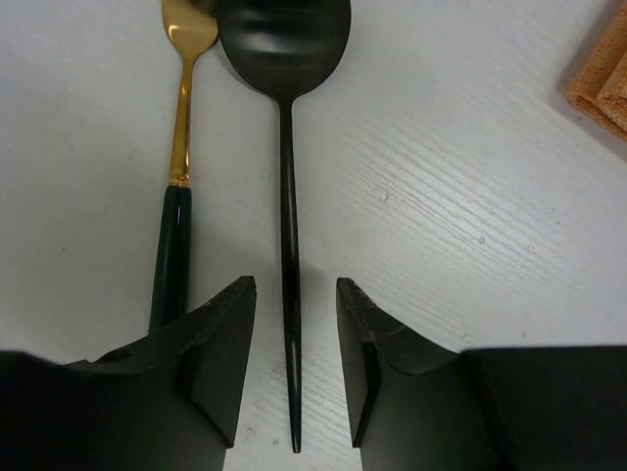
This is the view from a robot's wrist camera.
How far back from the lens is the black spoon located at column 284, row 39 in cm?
About 14.2cm.

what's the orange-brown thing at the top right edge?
Looks like a folded cloth

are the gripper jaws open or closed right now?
The jaws are open, with a clear gap between them.

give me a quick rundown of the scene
A black spoon lies on a pale surface with its thin handle pointing down between the gripper jaws. To its left is a gold utensil with a dark green handle, its head partly cut off at the top of the frame. An orange-brown cloth sits at the top right, and there are a few small droplet-like spots on the surface.

